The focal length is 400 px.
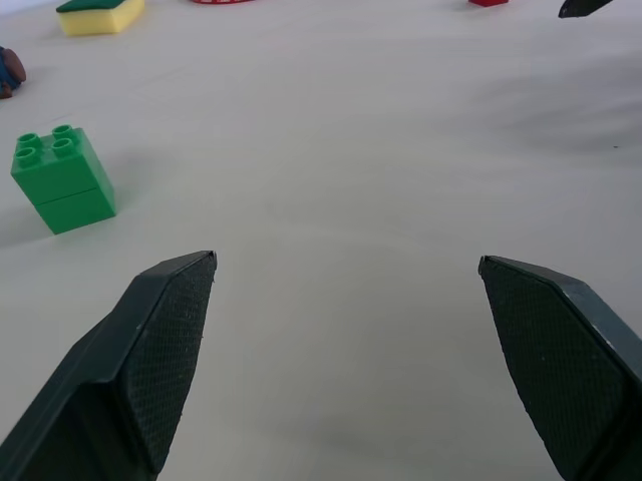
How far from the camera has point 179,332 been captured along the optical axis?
7.4 centimetres

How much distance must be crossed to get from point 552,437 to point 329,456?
0.050 metres

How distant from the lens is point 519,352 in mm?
82

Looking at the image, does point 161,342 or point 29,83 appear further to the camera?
point 29,83

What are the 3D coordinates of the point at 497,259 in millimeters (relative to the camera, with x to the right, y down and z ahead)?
(42, 4, 95)

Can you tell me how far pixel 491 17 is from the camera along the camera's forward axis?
415 millimetres

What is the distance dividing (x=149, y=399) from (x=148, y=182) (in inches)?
7.90

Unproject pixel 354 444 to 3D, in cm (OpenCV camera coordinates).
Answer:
(0.8, 5.0, 9.8)

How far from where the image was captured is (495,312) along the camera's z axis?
0.306 ft

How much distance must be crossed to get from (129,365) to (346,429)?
0.210 feet

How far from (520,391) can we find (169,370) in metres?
0.069

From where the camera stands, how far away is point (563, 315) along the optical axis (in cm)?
7.0

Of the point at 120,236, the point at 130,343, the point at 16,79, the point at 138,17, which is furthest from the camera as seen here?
the point at 138,17

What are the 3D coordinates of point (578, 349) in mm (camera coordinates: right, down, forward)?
(43, 18, 66)

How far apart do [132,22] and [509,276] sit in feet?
2.012

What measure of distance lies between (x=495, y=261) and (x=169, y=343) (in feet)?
0.243

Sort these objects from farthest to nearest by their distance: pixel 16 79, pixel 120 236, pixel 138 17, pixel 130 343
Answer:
pixel 138 17 → pixel 16 79 → pixel 120 236 → pixel 130 343

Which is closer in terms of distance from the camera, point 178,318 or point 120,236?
point 178,318

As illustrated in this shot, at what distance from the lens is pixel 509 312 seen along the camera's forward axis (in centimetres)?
8.7

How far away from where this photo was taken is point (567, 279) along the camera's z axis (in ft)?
0.251

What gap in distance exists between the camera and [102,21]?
0.490 metres

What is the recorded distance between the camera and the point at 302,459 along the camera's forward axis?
9.3cm

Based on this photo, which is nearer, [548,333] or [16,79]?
[548,333]
